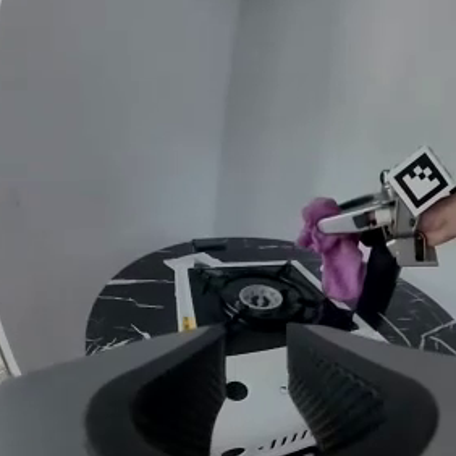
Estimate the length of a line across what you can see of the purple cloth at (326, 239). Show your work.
Physical size ≈ 16.1 cm
Edge pixels: (307, 205), (358, 295)
Size in the image = √((358 − 307)² + (295 − 205)²) = 103 px
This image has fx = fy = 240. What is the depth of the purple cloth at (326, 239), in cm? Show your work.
Depth = focal length × physical size ÷ size in the image = 240 × 16.1 ÷ 103 = 37.5 cm
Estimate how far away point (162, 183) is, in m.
0.933
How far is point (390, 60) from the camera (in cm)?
86.5
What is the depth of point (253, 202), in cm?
120.2
